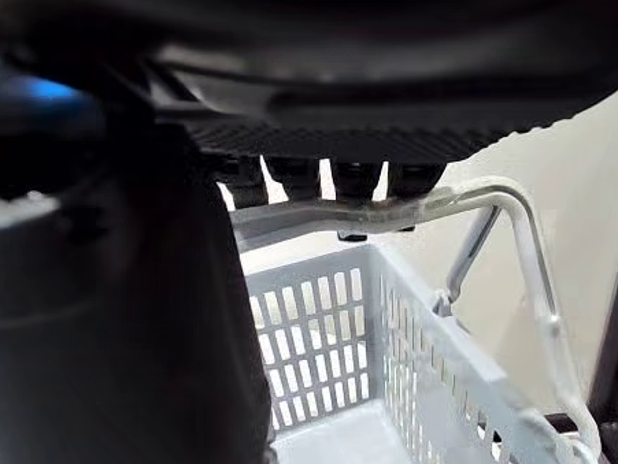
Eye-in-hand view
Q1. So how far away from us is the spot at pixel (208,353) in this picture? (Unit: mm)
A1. about 79 millimeters

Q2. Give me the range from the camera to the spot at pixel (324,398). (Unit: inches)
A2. about 17.7 inches

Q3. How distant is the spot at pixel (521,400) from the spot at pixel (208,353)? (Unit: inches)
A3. about 7.1 inches

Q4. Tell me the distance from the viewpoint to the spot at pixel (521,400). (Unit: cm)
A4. about 19.8 centimeters

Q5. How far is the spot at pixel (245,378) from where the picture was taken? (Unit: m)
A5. about 0.088 meters

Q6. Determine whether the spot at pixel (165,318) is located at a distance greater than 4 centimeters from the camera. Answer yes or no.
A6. yes

